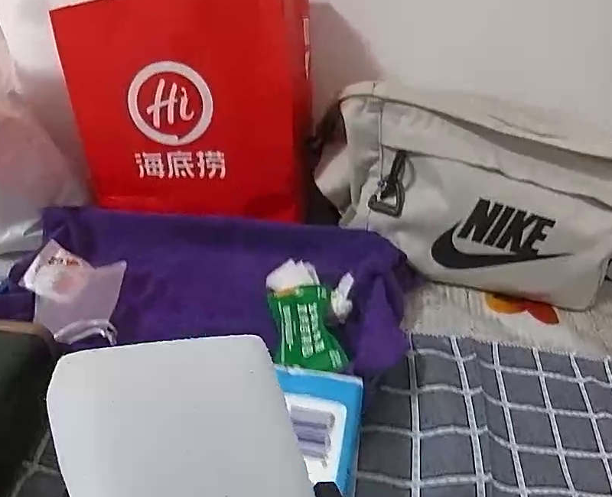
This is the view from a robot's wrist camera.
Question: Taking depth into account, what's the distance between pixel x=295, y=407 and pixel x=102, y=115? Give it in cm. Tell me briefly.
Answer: Estimated: 35.8 cm.

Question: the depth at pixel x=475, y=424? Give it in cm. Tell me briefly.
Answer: Depth: 29.9 cm.

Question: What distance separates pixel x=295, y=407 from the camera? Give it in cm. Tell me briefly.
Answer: Maybe 24.3 cm.

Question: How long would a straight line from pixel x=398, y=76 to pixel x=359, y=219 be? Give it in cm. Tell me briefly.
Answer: roughly 18.5 cm

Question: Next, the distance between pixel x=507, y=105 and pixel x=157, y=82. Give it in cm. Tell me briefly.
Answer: 36.0 cm

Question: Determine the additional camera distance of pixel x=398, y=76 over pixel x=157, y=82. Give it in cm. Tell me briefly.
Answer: Around 9.4 cm, I think.

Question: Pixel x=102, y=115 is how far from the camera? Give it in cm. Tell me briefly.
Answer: The camera is 44.0 cm from pixel x=102, y=115.

